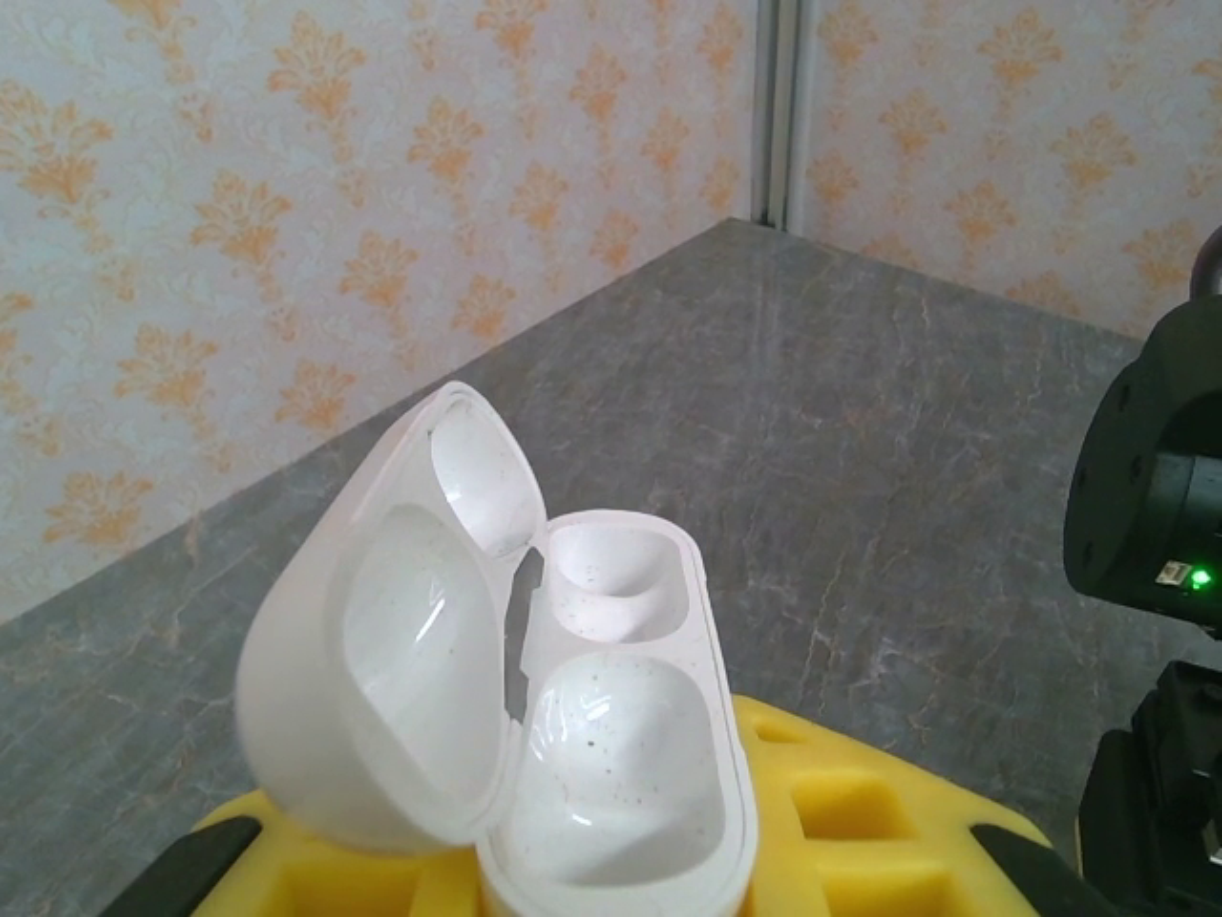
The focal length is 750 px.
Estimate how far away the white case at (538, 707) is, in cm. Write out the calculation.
Physical span: about 4.3 cm
Edges: (301, 548), (754, 853)
Span in the image = sqrt((754 - 301)^2 + (853 - 548)^2) = 546 px
Depth = focal length * physical span / span in the image = 750 * 4.3 / 546 = 5.9 cm
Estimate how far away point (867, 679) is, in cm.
35.0
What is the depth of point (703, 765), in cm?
6.5
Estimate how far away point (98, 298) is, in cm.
39.2
